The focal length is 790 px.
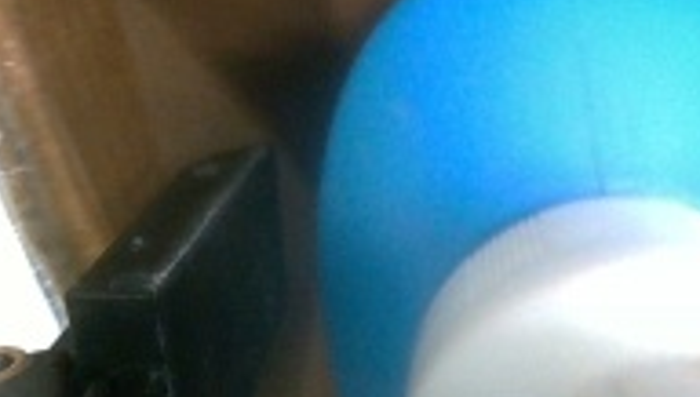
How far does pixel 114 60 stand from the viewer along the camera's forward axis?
9.2 centimetres

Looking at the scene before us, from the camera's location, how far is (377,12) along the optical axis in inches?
8.93

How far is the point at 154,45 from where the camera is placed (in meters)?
0.094

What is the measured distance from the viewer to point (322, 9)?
213mm

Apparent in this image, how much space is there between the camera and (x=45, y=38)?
2.83 inches

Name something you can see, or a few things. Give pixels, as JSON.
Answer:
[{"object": "blue bottle", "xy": [588, 140]}]
